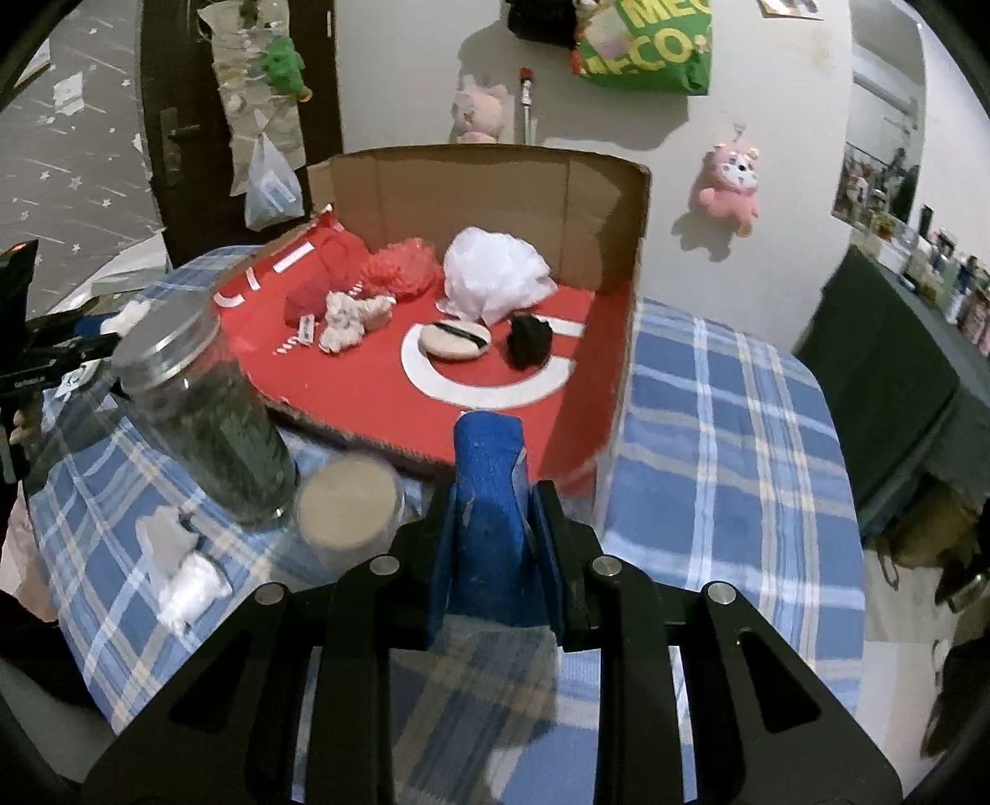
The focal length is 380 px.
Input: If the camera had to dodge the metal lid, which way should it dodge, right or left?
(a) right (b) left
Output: (a)
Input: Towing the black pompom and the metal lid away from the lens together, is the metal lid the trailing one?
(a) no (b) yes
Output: (b)
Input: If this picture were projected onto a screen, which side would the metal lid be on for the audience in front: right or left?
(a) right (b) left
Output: (b)
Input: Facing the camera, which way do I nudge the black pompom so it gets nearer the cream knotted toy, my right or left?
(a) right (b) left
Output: (a)
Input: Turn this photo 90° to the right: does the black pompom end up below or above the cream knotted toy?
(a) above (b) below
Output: (b)
